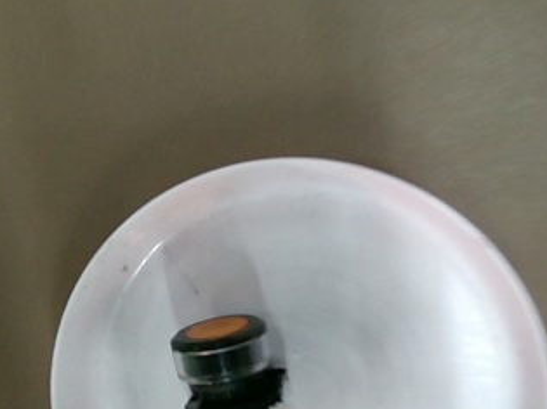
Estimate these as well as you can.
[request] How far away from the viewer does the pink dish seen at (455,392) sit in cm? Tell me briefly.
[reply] The depth is 23.9 cm.
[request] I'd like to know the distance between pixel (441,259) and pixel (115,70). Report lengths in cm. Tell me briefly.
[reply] My estimate is 13.6 cm.
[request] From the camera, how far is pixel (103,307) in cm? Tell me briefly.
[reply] I'd estimate 25.5 cm.
